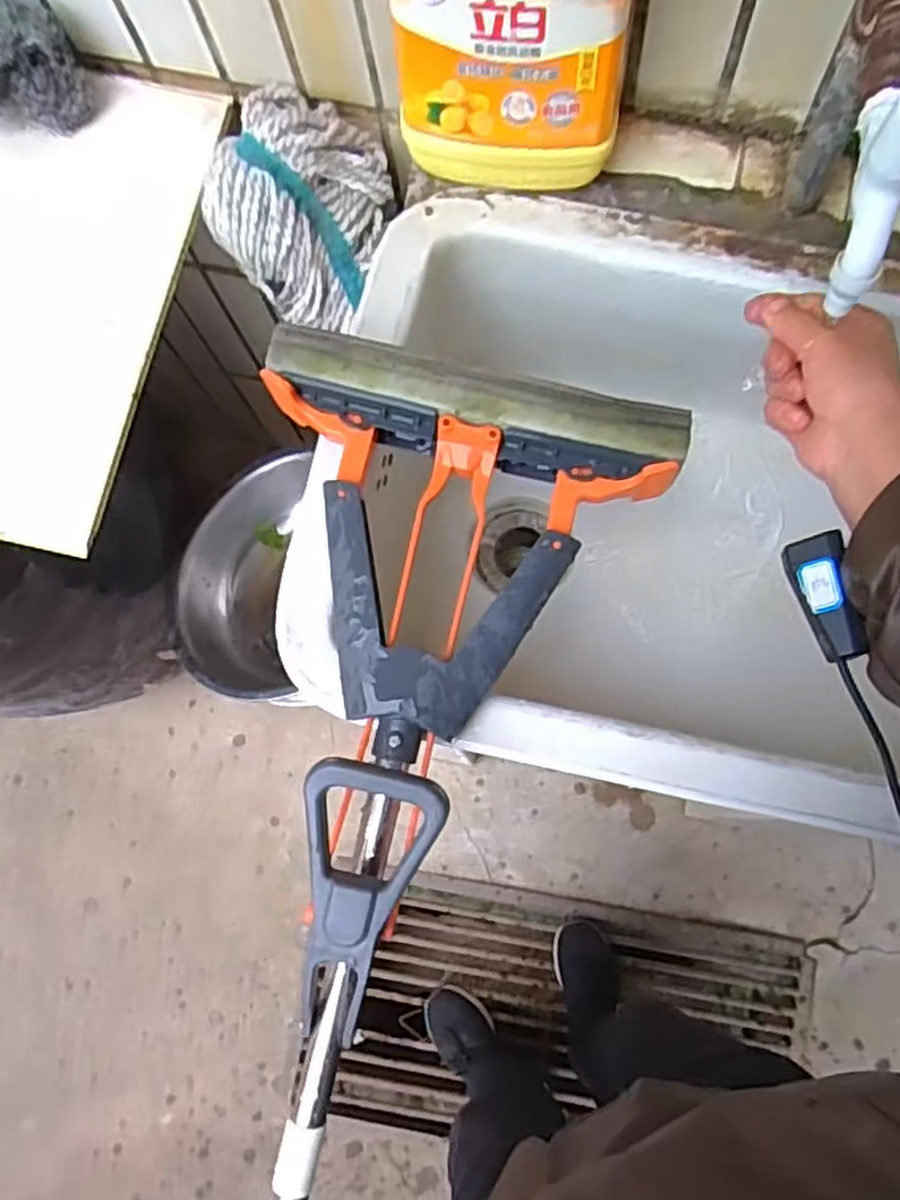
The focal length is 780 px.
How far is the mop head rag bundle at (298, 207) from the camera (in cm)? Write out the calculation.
Endpoints: (351, 120), (277, 317)
Physical size ≈ 17.6 cm
Size in pixels = √((351 - 277)² + (317 - 120)²) = 210 px
Depth = focal length · physical size / size in pixels = 780 · 17.6 / 210 = 65.4 cm
